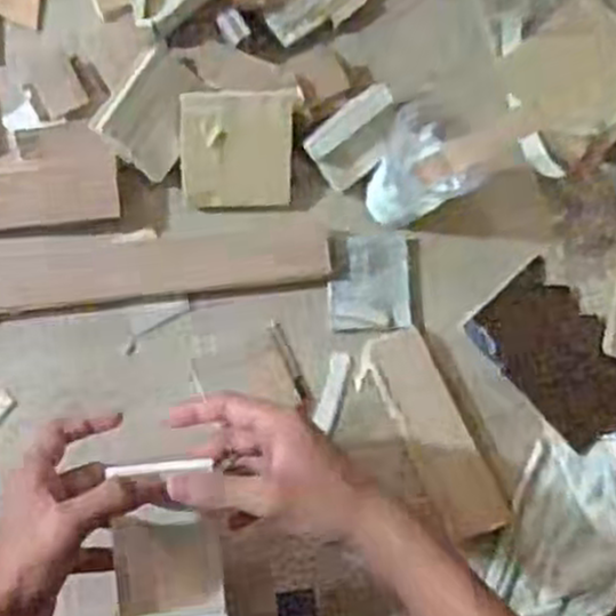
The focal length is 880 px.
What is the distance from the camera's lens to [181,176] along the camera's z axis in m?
0.678

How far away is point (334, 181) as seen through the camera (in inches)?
27.10

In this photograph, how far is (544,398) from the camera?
2.301 feet

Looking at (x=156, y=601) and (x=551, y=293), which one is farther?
(x=551, y=293)

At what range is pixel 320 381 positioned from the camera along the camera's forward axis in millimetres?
675

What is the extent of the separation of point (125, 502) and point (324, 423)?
21.5 cm

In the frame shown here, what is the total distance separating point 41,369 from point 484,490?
0.343 m

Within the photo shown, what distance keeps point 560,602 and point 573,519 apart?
0.202ft

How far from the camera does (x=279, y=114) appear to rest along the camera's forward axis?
0.665 m

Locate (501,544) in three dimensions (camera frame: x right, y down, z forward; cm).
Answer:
(13.9, 17.4, 66.2)

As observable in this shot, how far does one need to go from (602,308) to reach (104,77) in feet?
1.404

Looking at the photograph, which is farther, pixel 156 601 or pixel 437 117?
pixel 437 117

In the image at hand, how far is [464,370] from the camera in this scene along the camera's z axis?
0.693 metres

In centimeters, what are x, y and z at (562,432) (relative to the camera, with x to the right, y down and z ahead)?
(19.1, 9.6, 69.9)

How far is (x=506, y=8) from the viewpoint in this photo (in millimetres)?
766

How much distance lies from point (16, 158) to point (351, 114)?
25.9 cm

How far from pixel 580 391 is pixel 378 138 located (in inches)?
9.73

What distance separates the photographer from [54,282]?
665 millimetres

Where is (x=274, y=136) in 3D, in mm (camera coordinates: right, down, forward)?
(-27, -127, 670)

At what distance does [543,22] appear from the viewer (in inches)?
30.27

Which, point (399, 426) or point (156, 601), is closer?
point (156, 601)
